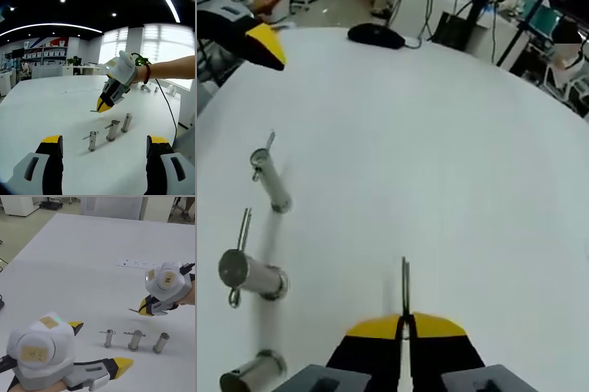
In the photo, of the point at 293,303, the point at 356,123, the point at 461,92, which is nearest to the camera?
the point at 293,303

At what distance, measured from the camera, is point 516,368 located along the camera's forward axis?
134 mm

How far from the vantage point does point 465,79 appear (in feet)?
1.13

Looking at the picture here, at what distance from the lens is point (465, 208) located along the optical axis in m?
0.20

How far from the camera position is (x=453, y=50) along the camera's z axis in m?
0.42

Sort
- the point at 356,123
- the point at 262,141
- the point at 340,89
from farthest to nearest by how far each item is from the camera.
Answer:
the point at 340,89 > the point at 356,123 > the point at 262,141

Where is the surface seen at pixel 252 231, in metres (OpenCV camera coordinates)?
(-0.115, 0.026, 0.151)

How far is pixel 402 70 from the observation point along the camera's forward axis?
30.7 cm

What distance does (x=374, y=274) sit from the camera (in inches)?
6.22

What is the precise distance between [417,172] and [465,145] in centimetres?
8.1

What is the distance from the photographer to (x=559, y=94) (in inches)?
58.42

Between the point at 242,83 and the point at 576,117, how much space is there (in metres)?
0.83

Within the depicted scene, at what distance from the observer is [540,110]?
1.266ft

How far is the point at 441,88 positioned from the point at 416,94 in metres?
0.05

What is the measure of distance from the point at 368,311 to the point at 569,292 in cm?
24.2

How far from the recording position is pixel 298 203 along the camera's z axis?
0.563 ft

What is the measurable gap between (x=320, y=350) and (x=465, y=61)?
0.53 metres

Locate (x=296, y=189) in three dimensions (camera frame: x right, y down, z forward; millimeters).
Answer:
(-84, -7, 177)

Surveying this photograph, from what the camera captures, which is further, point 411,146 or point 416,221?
point 411,146

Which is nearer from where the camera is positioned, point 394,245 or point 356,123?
point 394,245

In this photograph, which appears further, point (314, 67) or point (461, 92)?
point (461, 92)

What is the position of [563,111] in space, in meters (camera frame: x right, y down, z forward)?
(0.482, -0.260, 0.456)

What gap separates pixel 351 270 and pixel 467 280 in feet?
0.32
